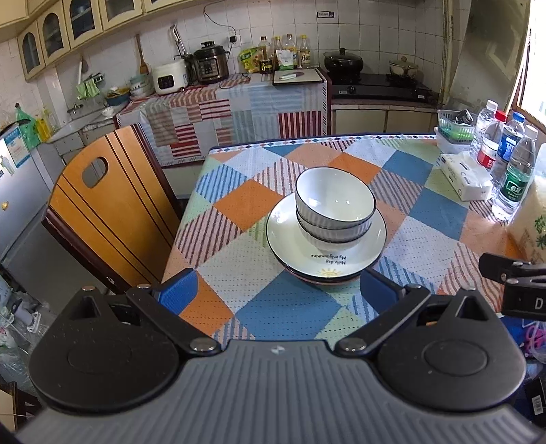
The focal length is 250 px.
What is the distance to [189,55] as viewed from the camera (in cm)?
141.0

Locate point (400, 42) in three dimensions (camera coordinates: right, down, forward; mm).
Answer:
(899, -1216, 1377)

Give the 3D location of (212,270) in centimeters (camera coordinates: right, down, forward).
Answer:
(-11.3, 10.5, 43.5)

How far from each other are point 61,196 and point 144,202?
281 mm

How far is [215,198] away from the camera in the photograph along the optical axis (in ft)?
1.927

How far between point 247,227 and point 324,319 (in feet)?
0.790

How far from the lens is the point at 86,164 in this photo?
47.4 cm

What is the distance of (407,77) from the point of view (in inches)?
52.48

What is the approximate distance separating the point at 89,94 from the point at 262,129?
145.6 centimetres

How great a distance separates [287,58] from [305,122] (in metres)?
0.486

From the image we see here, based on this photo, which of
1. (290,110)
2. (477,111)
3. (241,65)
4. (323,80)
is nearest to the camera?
(477,111)

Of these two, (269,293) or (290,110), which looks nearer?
(269,293)

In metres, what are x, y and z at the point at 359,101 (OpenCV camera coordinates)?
(0.494, -0.648, 1.350)

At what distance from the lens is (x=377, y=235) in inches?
15.73

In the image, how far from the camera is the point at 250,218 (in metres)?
0.524

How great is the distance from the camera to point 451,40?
2.801ft

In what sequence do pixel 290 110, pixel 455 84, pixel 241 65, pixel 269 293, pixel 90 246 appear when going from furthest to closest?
pixel 241 65
pixel 290 110
pixel 455 84
pixel 90 246
pixel 269 293

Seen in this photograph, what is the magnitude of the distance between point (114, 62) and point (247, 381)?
7.254 feet

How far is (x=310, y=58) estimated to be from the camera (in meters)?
1.517

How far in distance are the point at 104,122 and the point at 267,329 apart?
170.3 cm

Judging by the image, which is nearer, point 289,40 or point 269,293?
point 269,293

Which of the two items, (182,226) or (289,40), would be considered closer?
(182,226)

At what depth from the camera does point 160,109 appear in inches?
52.88
